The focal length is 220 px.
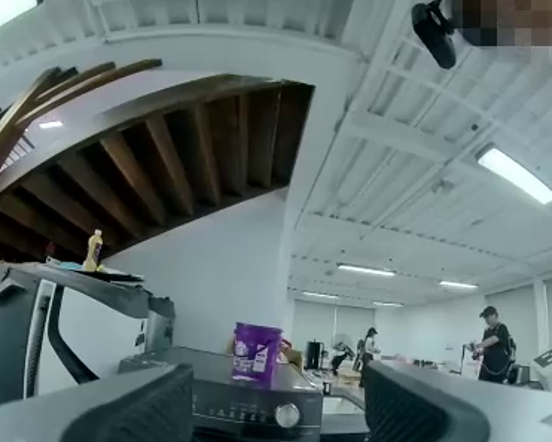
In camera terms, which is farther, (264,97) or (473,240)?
(473,240)

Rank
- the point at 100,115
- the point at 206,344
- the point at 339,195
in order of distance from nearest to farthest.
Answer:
1. the point at 100,115
2. the point at 206,344
3. the point at 339,195

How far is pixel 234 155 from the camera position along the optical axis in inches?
69.66

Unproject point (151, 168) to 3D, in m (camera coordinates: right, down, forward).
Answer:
(-0.888, -0.391, 1.501)

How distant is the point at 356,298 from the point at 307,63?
4705mm

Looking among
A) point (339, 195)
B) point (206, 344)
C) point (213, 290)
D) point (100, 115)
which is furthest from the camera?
point (339, 195)

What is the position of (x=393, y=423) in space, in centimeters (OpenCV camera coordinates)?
(4.2, 6.9, 5.4)

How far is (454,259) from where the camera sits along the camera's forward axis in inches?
136.60

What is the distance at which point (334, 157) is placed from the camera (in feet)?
5.942

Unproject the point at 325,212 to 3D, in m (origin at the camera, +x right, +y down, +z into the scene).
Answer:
(0.668, -0.129, 3.043)

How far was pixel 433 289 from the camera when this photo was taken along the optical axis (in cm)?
431.7

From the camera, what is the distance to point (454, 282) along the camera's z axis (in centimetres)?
402.7

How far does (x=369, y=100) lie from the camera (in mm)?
1553

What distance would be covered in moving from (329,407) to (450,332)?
4794mm

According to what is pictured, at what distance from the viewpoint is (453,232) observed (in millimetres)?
2843

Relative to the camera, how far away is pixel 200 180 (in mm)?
1857

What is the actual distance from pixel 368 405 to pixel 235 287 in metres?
1.970

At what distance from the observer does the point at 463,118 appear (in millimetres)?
1423

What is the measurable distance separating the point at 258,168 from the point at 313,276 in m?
3.048

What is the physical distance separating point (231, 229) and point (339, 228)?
1.776m

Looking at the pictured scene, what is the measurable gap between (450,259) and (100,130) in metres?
4.972

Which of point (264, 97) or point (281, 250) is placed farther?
point (281, 250)

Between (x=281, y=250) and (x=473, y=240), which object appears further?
(x=473, y=240)
